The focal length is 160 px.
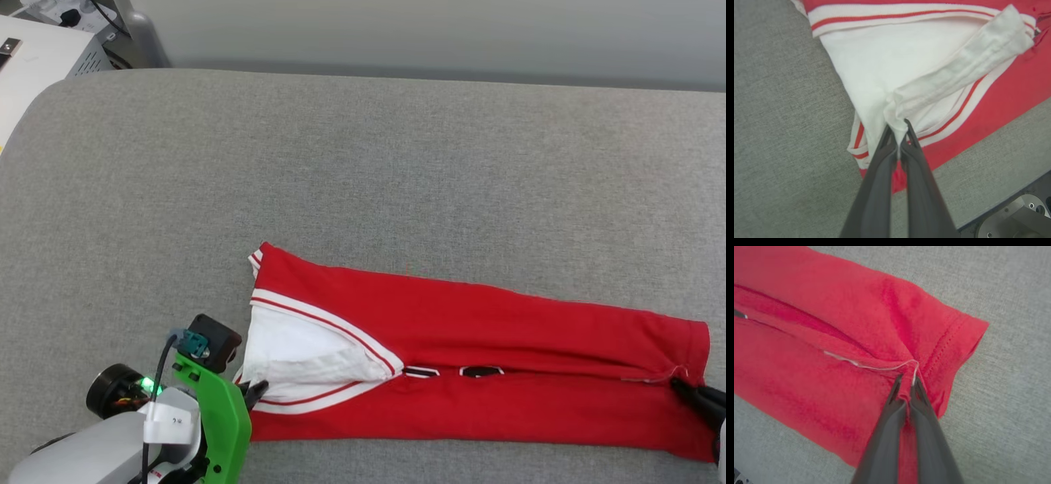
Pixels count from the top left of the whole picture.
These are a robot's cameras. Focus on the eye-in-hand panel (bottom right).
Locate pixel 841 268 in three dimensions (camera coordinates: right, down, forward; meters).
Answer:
(-0.041, -0.077, 0.130)

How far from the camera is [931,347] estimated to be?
0.106 meters

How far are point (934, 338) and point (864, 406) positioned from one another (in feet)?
0.224

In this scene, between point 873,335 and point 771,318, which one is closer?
point 873,335

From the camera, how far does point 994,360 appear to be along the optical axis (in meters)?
0.108

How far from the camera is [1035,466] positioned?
95 millimetres

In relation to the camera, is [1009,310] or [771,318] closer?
[1009,310]

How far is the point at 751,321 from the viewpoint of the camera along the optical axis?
14.6 centimetres

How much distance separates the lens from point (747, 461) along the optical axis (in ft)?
0.463

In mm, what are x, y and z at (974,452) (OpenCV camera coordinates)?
(53, 58, 103)

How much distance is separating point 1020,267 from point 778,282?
0.640 feet

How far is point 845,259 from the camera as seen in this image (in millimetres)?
132

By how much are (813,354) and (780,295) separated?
0.056 metres

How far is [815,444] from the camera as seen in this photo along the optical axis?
126 mm

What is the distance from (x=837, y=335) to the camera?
0.127m

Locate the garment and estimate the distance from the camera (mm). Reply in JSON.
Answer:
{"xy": [805, 355], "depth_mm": 132}

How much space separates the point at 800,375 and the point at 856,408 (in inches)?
2.06

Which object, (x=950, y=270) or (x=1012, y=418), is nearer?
(x=1012, y=418)
